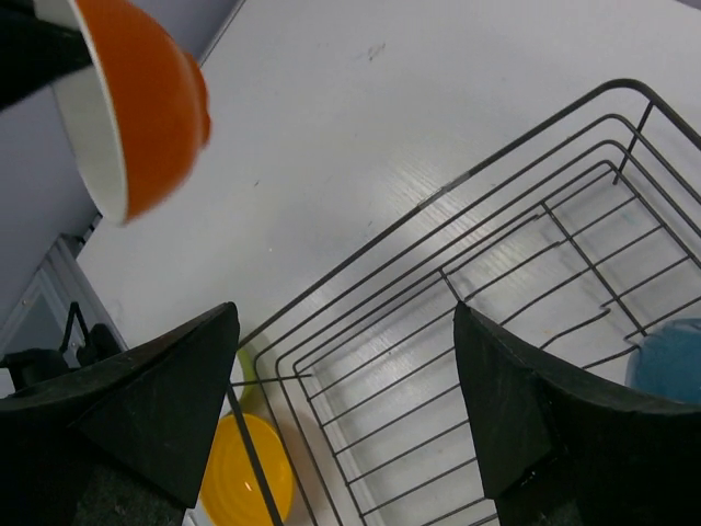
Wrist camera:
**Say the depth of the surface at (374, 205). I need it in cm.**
about 48 cm

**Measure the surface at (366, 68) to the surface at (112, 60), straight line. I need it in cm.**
about 39 cm

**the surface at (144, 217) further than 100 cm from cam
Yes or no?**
no

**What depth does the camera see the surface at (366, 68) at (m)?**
about 0.51 m

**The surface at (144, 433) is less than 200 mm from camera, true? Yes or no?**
yes

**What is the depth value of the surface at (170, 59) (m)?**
about 0.19 m

